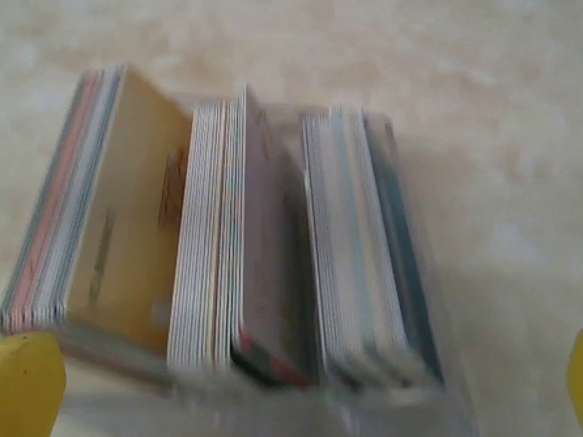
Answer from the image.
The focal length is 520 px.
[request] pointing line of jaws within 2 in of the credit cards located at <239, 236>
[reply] yes
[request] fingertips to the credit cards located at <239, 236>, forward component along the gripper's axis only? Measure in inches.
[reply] 1.7 in
